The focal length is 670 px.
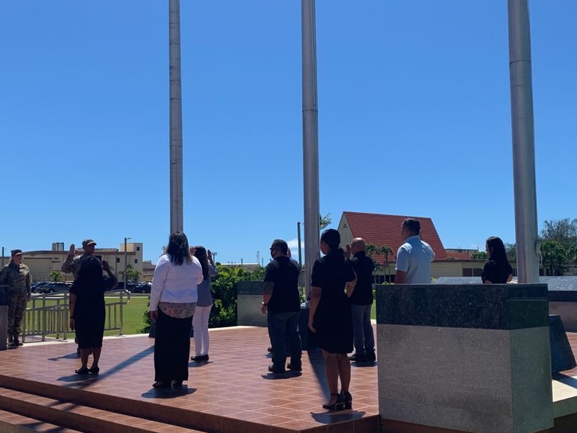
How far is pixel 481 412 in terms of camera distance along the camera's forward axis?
5.43 metres

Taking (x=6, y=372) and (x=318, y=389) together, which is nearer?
(x=318, y=389)

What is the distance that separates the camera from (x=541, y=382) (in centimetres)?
562

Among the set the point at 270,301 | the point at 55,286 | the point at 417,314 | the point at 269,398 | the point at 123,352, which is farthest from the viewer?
the point at 55,286

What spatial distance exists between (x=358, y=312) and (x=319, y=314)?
119 inches

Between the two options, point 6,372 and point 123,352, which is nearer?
point 6,372

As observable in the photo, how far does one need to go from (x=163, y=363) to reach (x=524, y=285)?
4299mm

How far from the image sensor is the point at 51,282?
76427 millimetres

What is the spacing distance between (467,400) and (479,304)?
0.79 metres

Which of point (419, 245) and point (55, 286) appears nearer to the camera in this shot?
point (419, 245)

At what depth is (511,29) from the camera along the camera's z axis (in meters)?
8.26

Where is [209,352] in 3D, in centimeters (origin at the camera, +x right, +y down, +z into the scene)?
(-134, 233, 1143)

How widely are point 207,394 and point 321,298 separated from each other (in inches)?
76.2

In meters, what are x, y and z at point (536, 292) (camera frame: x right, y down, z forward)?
(2.07, 0.63, 5.61)

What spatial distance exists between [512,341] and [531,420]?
27.1 inches

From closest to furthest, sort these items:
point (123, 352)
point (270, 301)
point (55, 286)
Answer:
1. point (270, 301)
2. point (123, 352)
3. point (55, 286)

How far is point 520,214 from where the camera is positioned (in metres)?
7.78

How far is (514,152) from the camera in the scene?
7.97 meters

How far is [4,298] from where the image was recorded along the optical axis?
12.5 metres

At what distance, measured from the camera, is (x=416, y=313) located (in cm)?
594

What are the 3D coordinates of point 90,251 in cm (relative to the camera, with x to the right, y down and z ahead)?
(-276, 48, 930)

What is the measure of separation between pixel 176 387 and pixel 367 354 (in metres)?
2.96

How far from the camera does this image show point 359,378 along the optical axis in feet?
27.1
